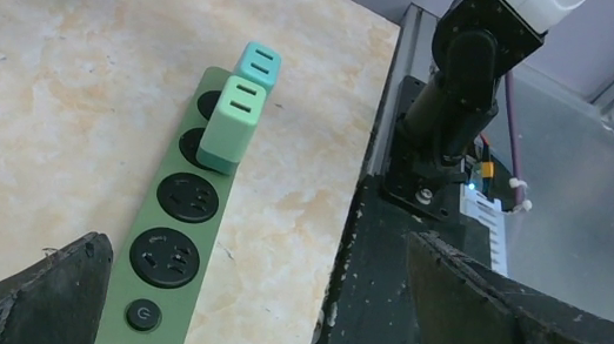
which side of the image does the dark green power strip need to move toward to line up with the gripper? Right
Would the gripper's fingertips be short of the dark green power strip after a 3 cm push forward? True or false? True
